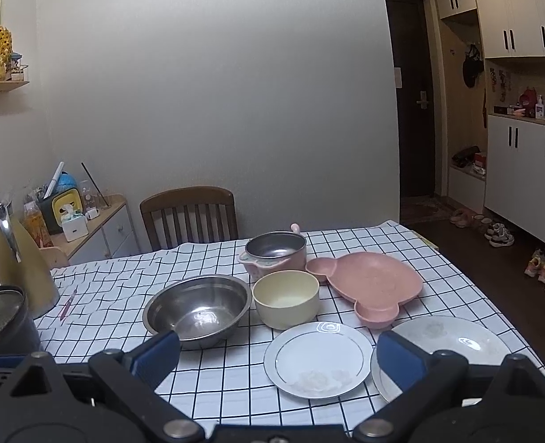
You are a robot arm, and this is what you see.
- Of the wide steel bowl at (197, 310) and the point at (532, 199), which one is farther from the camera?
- The point at (532, 199).
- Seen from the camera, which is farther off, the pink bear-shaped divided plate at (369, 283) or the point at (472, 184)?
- The point at (472, 184).
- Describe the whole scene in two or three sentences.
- Several bowls and plates, in steel, cream, pink and white, sit on a table covered with a white cloth with a dark grid pattern. Behind the table are a brown chair, a plain pale wall and a small cluttered cabinet. On the right are a dark door, pale cabinets and some shoes on the floor, and black gripper parts with blue pads show at the bottom.
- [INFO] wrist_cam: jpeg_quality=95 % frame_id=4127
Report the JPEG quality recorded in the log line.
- The JPEG quality recorded is 95 %.
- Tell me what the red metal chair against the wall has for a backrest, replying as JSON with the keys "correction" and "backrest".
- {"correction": "The chair is brown and looks wooden, not red metal.", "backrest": "vertical slats"}
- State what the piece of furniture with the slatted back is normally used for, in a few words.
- Sitting on.
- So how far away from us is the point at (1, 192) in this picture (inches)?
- Approximately 36.8 in.
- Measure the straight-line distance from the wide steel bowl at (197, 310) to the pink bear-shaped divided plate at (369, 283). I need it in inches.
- Approximately 12.9 in.
